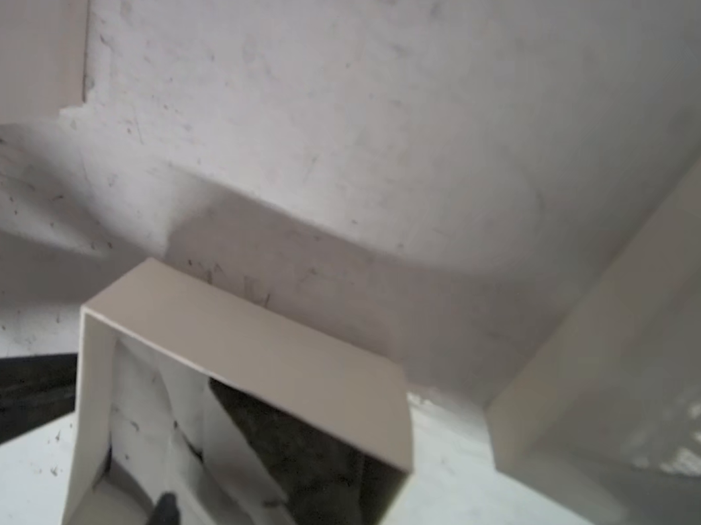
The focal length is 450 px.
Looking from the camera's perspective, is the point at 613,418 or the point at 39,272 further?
the point at 39,272

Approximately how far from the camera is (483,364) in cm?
11.6

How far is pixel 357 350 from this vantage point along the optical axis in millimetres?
115

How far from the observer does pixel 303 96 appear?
9.9cm

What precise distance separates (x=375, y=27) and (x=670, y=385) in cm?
7.9

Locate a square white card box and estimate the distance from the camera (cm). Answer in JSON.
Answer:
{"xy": [243, 352], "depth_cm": 9.2}

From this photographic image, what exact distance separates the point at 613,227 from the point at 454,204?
0.029m

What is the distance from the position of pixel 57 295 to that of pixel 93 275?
0.017m

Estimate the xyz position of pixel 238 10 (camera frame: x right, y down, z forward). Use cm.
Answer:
(-2.5, -5.2, 9.5)

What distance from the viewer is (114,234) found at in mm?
115

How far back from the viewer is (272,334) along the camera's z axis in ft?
0.338

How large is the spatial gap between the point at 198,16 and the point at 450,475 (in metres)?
0.123

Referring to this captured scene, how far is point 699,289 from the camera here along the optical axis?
0.285ft

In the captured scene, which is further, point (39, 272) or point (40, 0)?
point (39, 272)

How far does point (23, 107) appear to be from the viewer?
0.083 meters

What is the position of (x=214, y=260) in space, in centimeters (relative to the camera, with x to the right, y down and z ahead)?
(-3.6, -0.1, 11.4)

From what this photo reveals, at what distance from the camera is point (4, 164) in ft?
0.368
